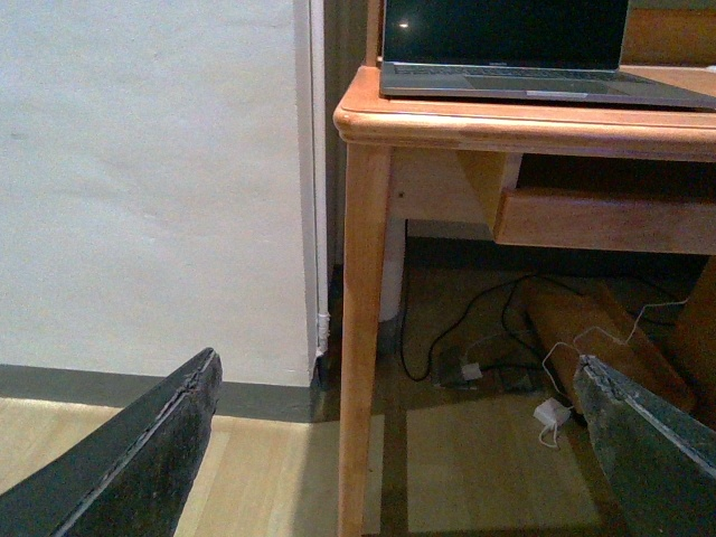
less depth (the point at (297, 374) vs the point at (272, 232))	the point at (272, 232)
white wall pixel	(147, 180)
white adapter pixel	(550, 415)
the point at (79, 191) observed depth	71.8 cm
